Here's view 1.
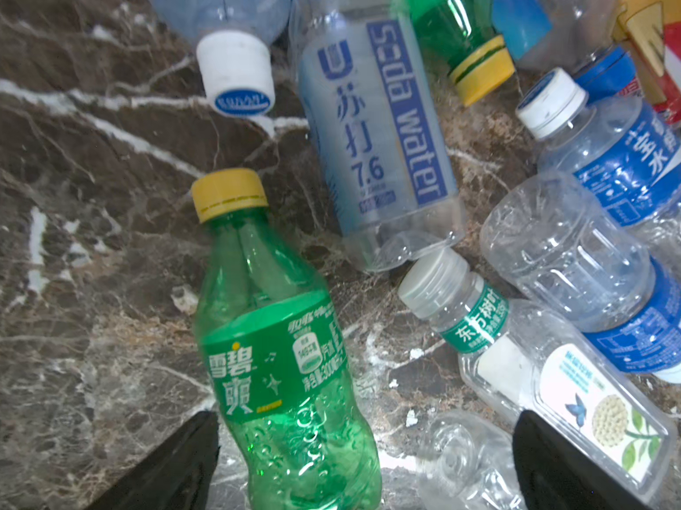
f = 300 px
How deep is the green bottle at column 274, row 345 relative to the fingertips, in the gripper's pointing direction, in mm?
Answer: 27mm.
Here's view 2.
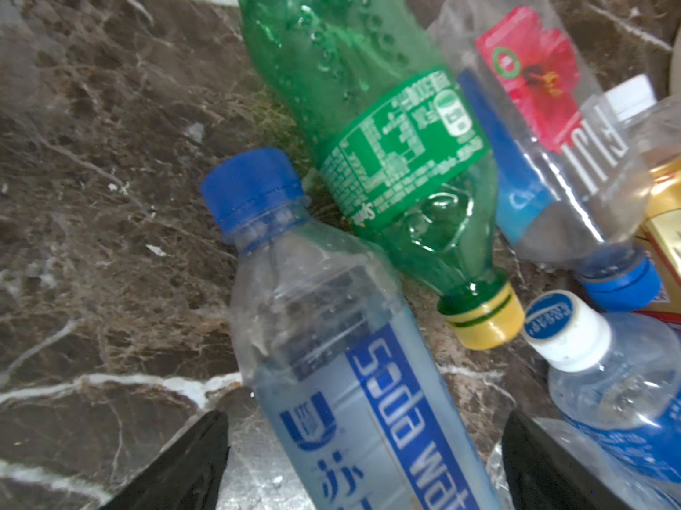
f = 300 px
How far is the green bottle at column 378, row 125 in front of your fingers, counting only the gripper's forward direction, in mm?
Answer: 38mm.
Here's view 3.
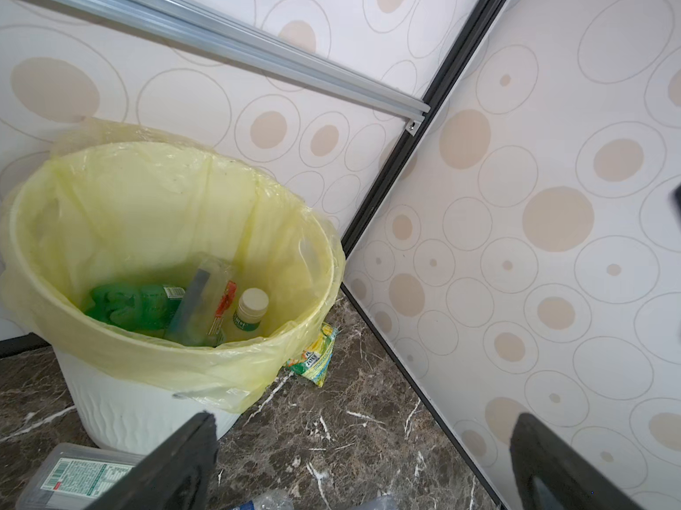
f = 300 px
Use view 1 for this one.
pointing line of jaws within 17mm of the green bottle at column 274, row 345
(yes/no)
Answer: No.
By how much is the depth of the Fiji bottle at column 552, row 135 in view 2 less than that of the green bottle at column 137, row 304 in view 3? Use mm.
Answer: 255mm.
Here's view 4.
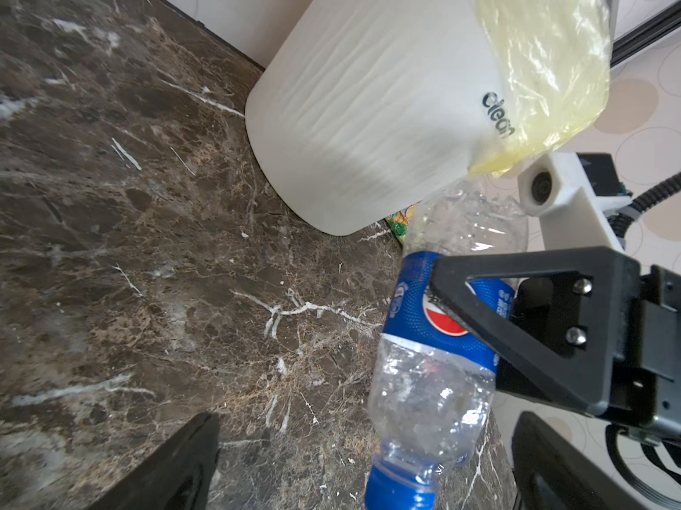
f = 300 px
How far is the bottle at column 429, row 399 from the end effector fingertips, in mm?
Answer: 47mm.
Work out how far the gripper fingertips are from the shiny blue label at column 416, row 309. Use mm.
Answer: 59mm.
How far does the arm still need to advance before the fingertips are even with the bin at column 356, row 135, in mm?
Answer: 229mm.
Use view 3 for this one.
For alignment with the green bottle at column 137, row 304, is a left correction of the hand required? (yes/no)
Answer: Yes.
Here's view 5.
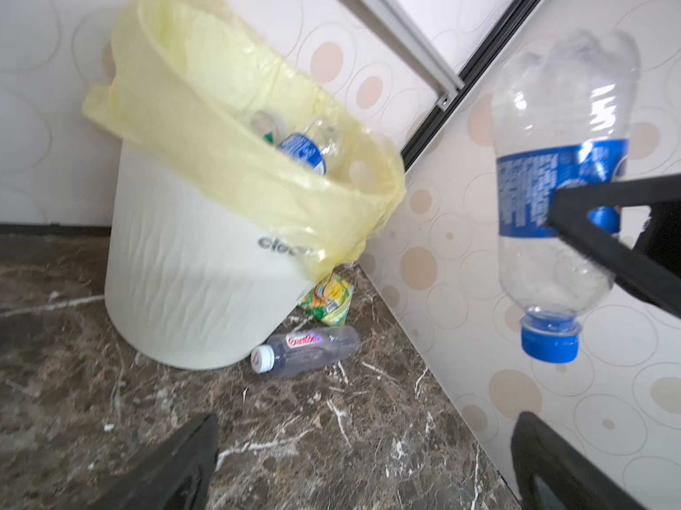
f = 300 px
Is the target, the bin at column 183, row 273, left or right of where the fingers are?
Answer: Left.
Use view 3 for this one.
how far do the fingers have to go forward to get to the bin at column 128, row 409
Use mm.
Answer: 120mm.
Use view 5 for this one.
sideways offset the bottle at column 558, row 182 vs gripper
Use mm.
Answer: 97mm right.
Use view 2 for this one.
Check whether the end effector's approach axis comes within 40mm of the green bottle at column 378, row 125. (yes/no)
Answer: No.
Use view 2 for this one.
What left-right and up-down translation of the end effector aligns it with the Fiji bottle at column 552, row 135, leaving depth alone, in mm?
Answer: 77mm right and 77mm up.
